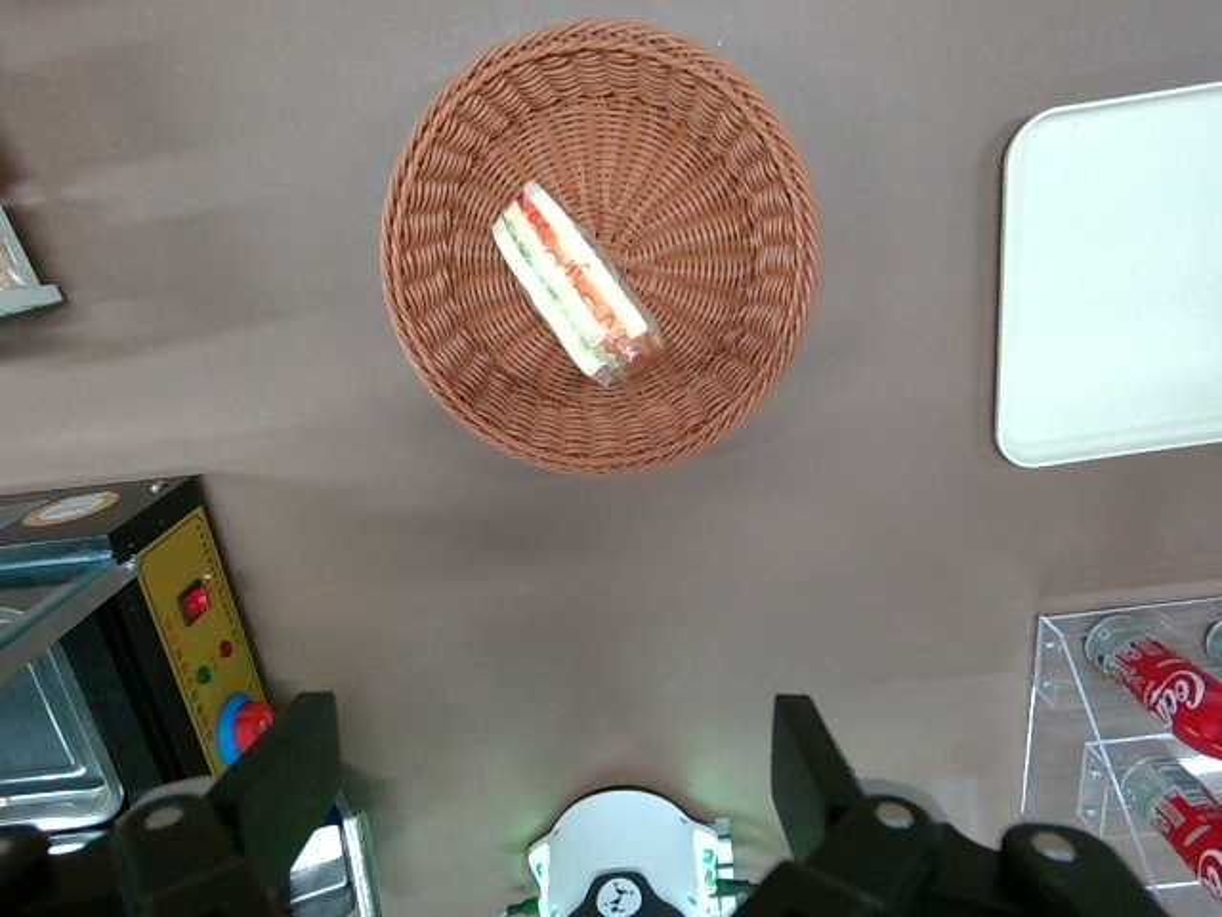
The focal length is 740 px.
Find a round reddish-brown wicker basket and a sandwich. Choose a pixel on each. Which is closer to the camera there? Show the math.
Round reddish-brown wicker basket: at (728, 365), depth ~ 54.7 cm
Sandwich: at (573, 285), depth ~ 46.2 cm
Comparison: 46.2 < 54.7
Closer to the camera: sandwich
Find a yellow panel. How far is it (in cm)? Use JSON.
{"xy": [191, 612], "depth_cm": 56.4}
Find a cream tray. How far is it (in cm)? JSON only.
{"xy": [1119, 268], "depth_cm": 55.0}
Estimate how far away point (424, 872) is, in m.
0.755
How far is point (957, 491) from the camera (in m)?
0.613
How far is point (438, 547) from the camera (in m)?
0.627
